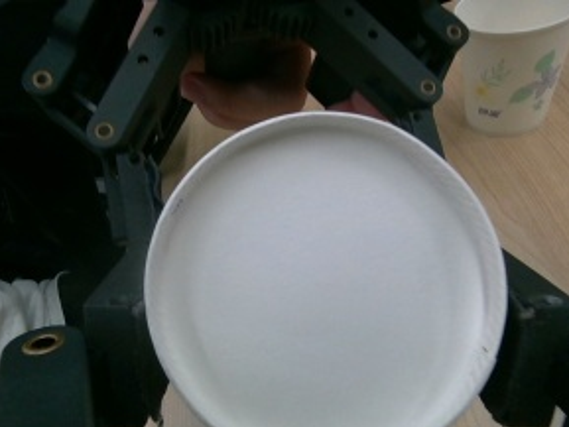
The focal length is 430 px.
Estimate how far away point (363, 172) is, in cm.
7.3
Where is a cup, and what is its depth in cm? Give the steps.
Location: (327, 286)
Edge pixels: (197, 165), (452, 419)
Size in pixels = sqrt((452 - 197)^2 + (419 - 165)^2) = 360 px
Real size ≈ 5.8 cm
Depth = focal length * real size / size in pixels = 430 * 5.8 / 360 = 6.9 cm
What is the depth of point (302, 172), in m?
0.073
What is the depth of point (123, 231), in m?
0.116
